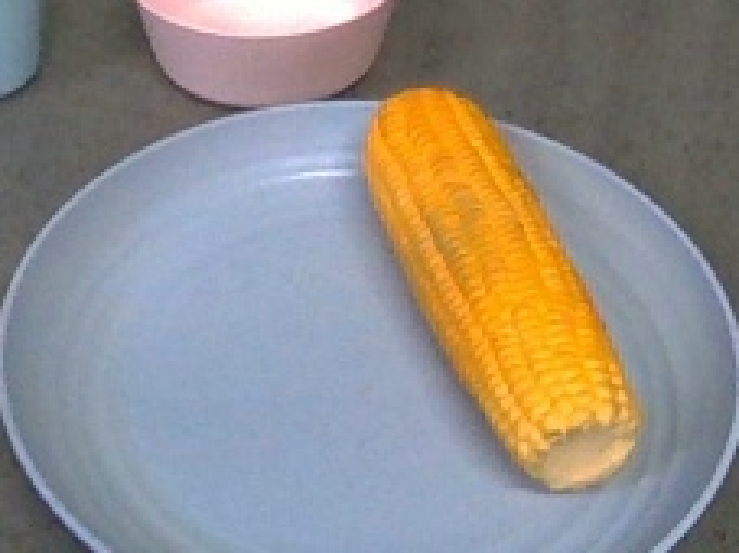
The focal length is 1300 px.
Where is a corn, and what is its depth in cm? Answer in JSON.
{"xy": [502, 294], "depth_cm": 38.1}
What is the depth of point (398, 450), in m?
0.388
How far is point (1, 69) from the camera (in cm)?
54.9
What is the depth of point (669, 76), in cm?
56.8
